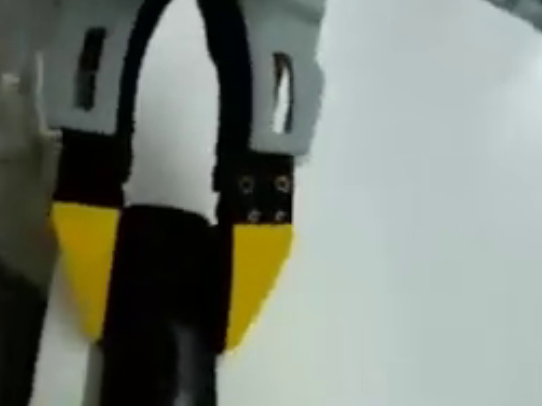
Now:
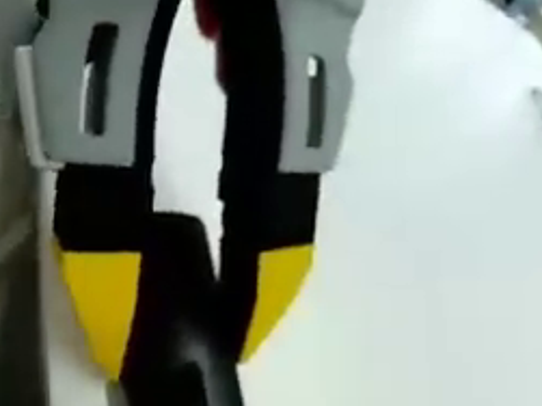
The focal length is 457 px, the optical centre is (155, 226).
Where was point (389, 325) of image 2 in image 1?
[425, 342]
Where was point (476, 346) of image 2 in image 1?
[527, 377]
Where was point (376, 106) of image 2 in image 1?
[435, 142]
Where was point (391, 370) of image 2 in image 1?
[423, 387]
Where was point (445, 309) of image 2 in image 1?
[493, 336]
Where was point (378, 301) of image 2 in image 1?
[415, 318]
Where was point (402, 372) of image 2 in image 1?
[436, 391]
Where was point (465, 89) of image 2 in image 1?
[538, 131]
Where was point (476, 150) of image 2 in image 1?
out of view
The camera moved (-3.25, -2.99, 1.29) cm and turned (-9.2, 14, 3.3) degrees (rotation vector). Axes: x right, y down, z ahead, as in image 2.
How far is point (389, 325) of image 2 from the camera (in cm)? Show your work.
Match in image 1: (425, 342)
Lens distortion: too large to triangulate
Estimated depth ≈ 18.6 cm
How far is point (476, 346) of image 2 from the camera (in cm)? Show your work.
Match in image 1: (527, 377)
Lens distortion: too large to triangulate
Estimated depth ≈ 19.7 cm
